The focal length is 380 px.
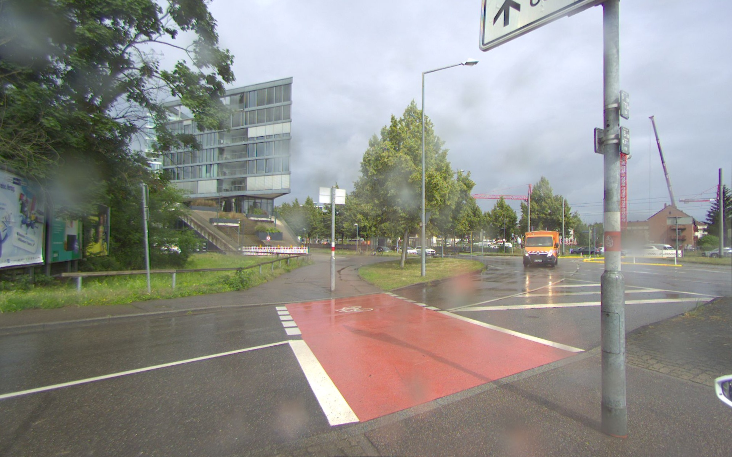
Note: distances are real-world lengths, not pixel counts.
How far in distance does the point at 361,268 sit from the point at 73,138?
13984 mm

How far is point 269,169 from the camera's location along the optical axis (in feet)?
215

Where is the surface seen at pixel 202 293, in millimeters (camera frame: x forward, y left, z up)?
(11129, 4941, -1763)

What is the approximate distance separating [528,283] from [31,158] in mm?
26625

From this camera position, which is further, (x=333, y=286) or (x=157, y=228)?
(x=157, y=228)

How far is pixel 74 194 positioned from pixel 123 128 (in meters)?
3.89

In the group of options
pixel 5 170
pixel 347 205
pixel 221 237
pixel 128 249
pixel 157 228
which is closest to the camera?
pixel 5 170

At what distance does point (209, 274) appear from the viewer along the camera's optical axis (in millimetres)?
14707

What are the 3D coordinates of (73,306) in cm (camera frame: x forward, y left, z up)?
(873, 687, -168)

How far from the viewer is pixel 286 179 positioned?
64.4 meters

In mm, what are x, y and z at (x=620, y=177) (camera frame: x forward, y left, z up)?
(2934, -1964, 404)

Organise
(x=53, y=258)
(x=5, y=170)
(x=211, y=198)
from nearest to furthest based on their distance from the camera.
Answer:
(x=5, y=170) < (x=53, y=258) < (x=211, y=198)

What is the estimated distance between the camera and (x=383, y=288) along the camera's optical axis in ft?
44.2

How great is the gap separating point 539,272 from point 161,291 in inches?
930

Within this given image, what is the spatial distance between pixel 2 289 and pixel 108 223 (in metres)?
13.3

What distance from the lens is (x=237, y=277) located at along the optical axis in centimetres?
1268

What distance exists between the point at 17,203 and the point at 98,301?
4.87 m

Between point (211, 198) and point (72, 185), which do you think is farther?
point (211, 198)

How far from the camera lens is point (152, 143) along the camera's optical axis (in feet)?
44.4

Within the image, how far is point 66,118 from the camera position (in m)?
12.3

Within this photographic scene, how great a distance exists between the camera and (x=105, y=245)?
20.2m

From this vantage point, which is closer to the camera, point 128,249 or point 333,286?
point 333,286

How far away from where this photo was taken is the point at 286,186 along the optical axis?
6434 cm
